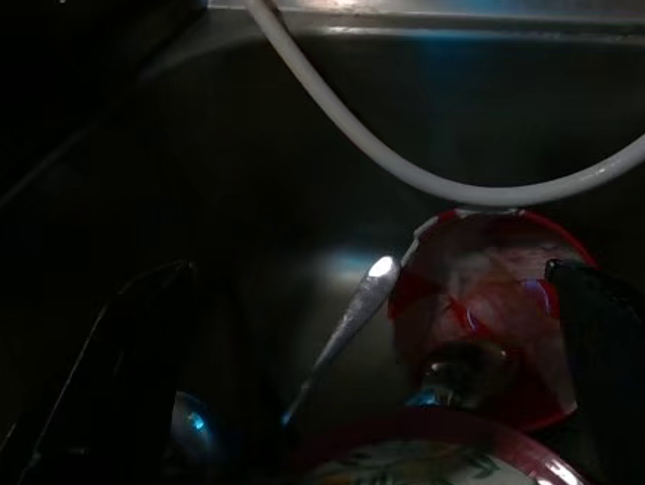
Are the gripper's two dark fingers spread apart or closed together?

The gripper is open, with its fingers spread apart.

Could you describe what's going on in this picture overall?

This is a dimly lit view into what looks like a metal sink, with a white hose curving across the top. Below it are a red container, a shiny metal utensil handle and part of a dish with a reddish rim and a leafy pattern. Two dark gripper fingers reach in from the left and right.

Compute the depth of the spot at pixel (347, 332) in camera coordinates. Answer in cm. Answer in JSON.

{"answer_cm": 39.6}

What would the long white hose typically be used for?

Carrying water

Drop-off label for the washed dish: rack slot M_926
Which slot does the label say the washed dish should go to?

The washed dish should go to rack slot M_926.

